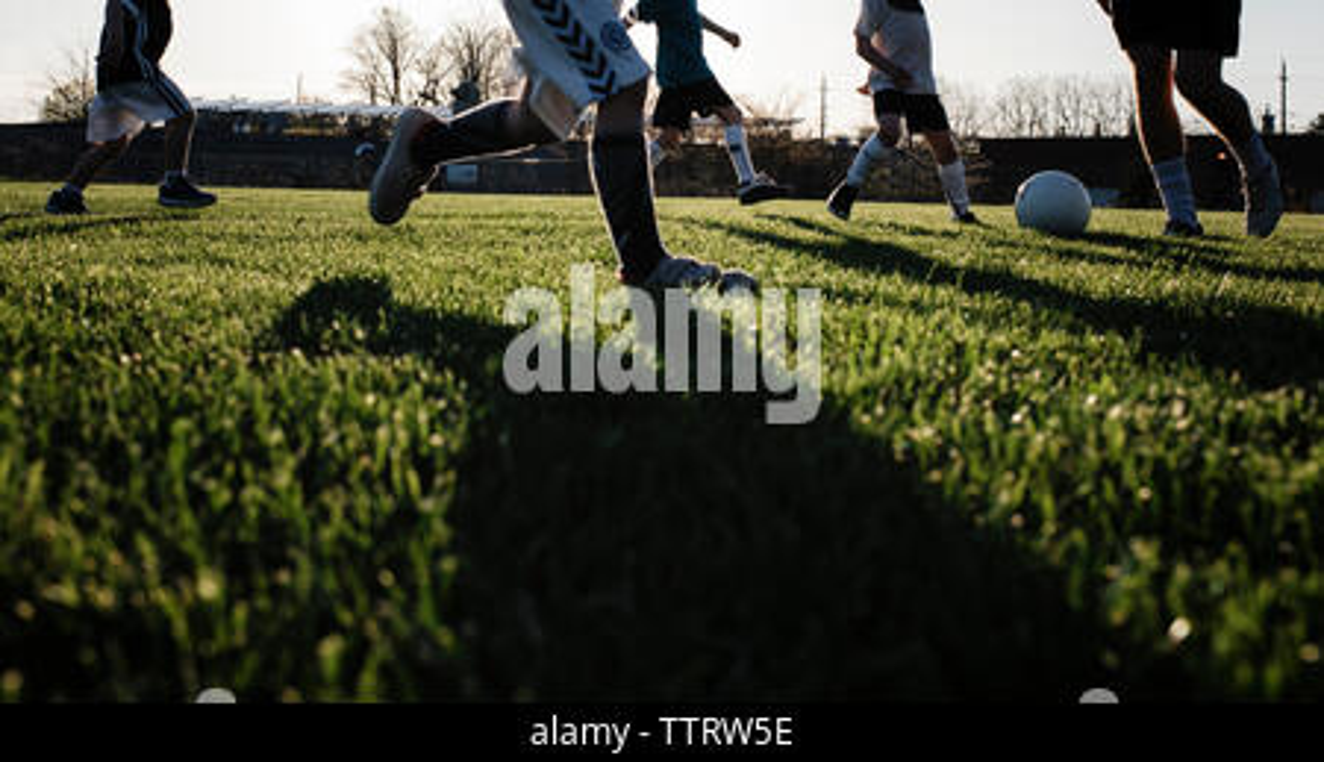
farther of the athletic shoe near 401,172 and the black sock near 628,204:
the athletic shoe
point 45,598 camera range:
2.7 feet
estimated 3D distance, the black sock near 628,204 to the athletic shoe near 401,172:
2.1 feet
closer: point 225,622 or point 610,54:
point 225,622
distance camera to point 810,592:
2.8 feet
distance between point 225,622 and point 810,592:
1.6 feet
